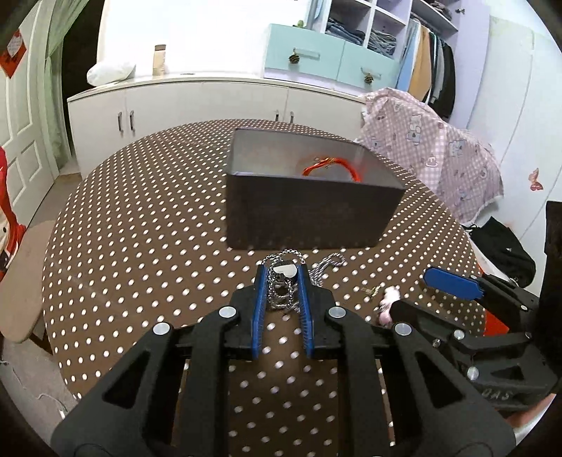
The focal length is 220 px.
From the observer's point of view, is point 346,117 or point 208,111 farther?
point 346,117

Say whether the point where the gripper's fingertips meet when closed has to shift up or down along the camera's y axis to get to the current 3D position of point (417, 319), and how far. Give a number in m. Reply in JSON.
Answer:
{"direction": "down", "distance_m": 0.023}

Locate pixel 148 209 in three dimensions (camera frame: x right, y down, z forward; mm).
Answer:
(-130, -8, 183)

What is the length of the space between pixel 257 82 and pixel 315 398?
989 millimetres

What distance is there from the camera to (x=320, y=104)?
91.1cm

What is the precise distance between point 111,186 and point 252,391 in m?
0.25

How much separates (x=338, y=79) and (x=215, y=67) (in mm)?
748

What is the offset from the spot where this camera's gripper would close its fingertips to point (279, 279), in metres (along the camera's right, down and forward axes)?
(-0.002, 0.002, -0.006)

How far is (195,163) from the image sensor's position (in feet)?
0.86

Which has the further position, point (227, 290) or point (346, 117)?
point (346, 117)

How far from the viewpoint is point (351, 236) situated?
0.586 ft

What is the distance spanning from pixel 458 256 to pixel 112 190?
430 mm

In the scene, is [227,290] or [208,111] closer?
[227,290]

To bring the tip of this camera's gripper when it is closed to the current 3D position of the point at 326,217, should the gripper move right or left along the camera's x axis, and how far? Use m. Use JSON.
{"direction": "right", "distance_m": 0.033}

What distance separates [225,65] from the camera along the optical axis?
1.07 m

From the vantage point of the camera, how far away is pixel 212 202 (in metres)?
0.21

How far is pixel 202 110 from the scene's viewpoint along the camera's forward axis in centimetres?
82.4

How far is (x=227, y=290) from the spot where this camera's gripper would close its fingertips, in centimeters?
4.0

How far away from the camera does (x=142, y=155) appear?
0.858 feet

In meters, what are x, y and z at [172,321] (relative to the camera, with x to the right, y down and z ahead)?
(-0.068, 0.064, 0.111)

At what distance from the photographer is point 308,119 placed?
95.0 cm

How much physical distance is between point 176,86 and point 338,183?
0.93 m

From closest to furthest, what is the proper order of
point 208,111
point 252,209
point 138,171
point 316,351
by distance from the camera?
point 316,351, point 252,209, point 138,171, point 208,111

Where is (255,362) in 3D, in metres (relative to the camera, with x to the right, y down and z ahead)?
(-0.015, 0.083, 0.103)

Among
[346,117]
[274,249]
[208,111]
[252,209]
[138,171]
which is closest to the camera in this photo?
[252,209]

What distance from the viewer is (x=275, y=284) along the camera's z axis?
125 millimetres
